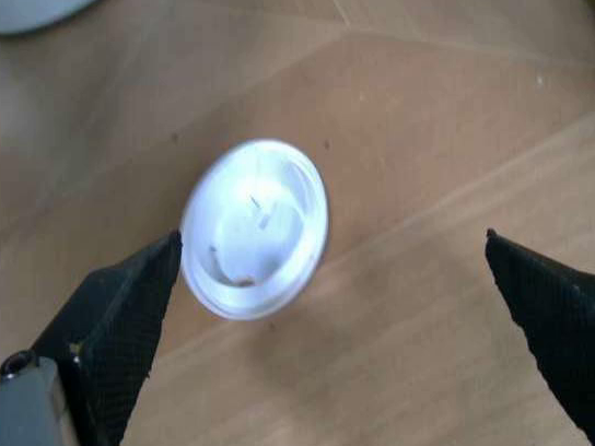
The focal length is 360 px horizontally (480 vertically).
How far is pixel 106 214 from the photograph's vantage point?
261 millimetres

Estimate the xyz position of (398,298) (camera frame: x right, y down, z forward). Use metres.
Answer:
(0.054, 0.030, 0.187)

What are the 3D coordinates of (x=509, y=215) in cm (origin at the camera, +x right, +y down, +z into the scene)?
(11.5, -0.3, 19.1)

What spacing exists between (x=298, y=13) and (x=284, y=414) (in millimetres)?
237

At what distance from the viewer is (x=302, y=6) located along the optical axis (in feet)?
0.985

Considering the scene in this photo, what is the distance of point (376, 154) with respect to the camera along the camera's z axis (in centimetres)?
22.6

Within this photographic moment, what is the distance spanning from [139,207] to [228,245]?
0.084 m

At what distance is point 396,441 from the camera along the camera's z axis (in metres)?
0.162

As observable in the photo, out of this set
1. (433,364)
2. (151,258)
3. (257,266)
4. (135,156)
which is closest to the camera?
(151,258)

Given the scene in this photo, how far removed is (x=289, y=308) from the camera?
0.652 ft

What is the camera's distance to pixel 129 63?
324mm

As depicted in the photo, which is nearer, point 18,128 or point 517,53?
point 517,53

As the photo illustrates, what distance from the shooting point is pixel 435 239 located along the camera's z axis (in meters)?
0.195

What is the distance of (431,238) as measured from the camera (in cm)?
19.6

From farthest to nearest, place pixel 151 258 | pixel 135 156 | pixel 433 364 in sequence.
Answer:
pixel 135 156
pixel 433 364
pixel 151 258

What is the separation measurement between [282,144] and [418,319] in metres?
0.114

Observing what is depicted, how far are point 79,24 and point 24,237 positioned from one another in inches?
7.59

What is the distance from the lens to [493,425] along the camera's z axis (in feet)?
0.513

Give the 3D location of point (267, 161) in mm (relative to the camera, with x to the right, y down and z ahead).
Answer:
(-19, -29, 226)

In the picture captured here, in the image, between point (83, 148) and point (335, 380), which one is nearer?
point (335, 380)

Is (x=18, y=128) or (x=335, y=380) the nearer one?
(x=335, y=380)

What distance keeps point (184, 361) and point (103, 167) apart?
0.497 feet

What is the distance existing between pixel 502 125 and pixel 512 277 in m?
0.136
